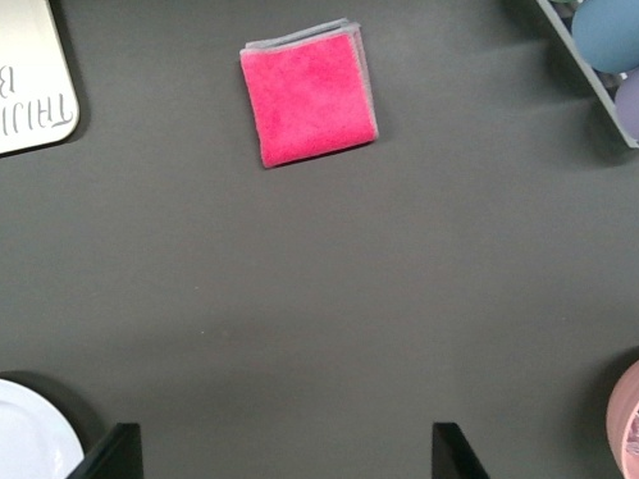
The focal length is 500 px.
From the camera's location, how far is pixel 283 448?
0.59 metres

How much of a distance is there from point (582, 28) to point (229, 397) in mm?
524

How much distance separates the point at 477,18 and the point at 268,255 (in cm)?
32.4

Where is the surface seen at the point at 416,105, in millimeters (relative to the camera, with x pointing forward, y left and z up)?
(522, -100, 138)

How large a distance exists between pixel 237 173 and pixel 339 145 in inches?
4.48

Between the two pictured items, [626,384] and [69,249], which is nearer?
[626,384]

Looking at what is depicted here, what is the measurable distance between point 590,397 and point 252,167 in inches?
18.39

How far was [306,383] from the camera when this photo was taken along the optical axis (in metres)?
0.57

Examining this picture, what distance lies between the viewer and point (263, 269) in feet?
1.81

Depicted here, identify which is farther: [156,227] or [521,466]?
[521,466]

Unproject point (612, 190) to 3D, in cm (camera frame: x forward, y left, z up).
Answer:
(53.1, -31.1, 5.2)

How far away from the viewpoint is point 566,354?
560 millimetres

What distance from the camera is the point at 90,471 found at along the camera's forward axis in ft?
0.39

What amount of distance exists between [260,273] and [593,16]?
15.64 inches

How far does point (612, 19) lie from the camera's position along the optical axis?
422mm

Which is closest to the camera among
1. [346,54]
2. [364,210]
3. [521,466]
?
[346,54]

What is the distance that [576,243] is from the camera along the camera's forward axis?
54.1 centimetres

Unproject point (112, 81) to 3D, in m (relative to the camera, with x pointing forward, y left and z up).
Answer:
(0.523, 0.218, 0.166)

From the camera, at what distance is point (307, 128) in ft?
1.68

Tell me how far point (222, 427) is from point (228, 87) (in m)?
0.39

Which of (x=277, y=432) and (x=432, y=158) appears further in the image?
(x=277, y=432)

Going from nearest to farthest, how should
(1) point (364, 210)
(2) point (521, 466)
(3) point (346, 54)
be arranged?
(3) point (346, 54)
(1) point (364, 210)
(2) point (521, 466)

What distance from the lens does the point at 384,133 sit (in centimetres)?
52.6
